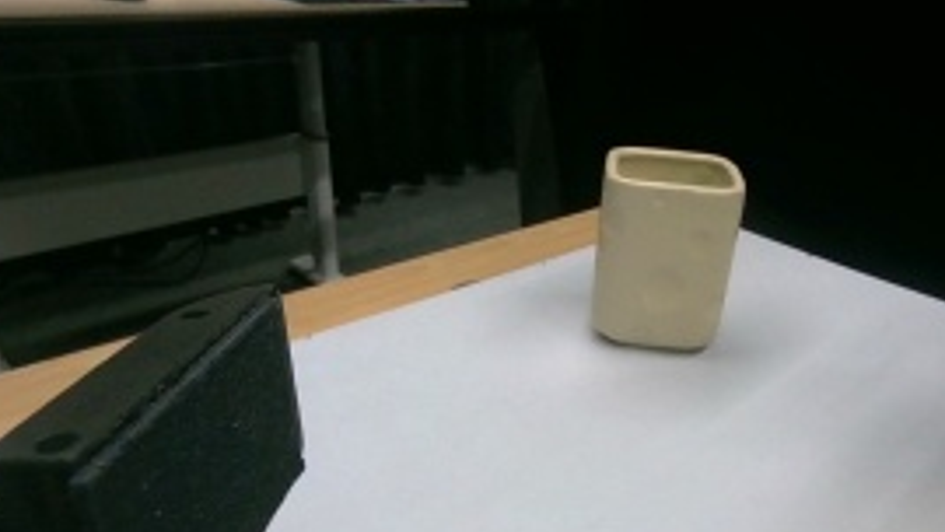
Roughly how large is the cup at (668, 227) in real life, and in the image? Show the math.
Physical span ≈ 13.1 cm
Edge pixels: (655, 349), (677, 151)
Span in the image = sqrt((677 - 655)^2 + (349 - 151)^2) = 199 px
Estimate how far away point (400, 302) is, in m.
0.546
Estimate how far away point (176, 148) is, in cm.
199.1
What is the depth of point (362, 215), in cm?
246.1
